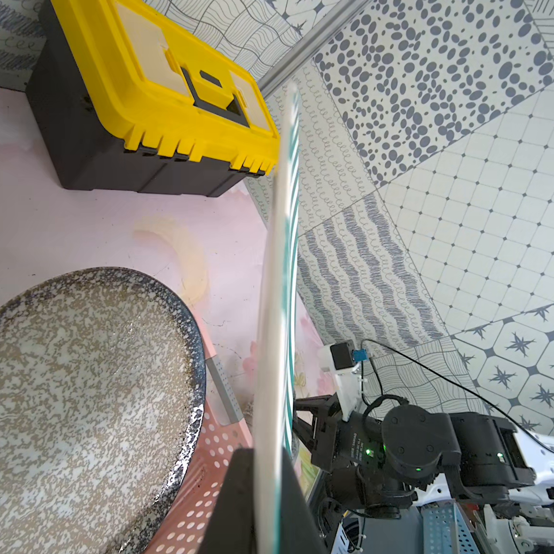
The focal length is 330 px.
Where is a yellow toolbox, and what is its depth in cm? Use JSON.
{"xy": [154, 119], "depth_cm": 35.6}
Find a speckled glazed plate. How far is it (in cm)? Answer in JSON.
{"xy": [38, 465], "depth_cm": 24.8}
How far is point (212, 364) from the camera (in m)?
0.396
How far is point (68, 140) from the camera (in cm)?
38.8
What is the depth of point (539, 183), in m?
0.599
